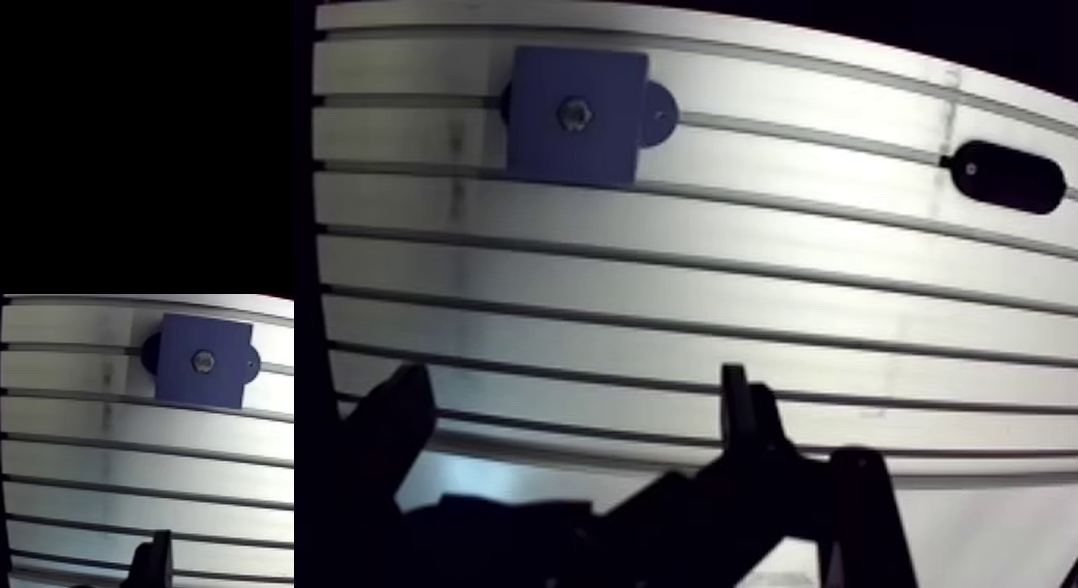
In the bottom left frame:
Question: How far is the blue block located at (x=176, y=381) from me, looking through this camera in mm?
Answer: 322

Question: Find the distance between the bare slotted bench located at (x=281, y=480) and the camera. Measure in mm.
Answer: 433

Question: What does the blue block located at (x=176, y=381) measure lengthwise in mm?
Answer: 119

Question: How far are the bare slotted bench located at (x=281, y=480) and the blue block located at (x=176, y=381) from each other in mm?
Answer: 175

